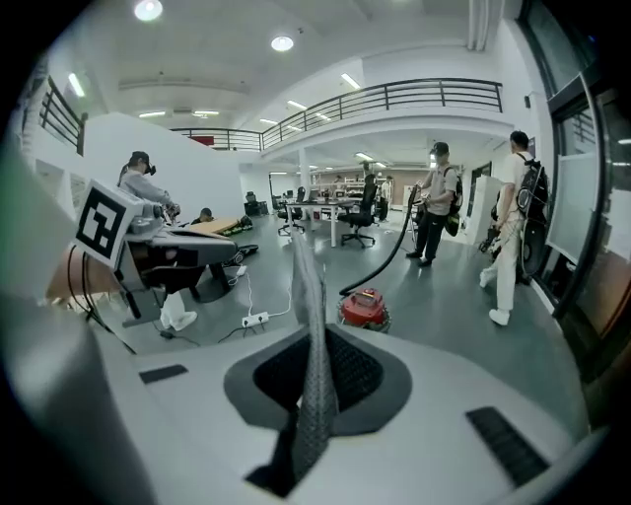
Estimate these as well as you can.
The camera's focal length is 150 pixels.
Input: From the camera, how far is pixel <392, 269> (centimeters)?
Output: 191.6
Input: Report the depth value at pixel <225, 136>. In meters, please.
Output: 4.582
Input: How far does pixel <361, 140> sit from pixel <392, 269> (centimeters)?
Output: 383.5
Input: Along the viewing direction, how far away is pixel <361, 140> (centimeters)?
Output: 363.0
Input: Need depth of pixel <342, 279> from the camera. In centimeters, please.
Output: 178.8
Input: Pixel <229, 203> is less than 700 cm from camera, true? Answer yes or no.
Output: Yes
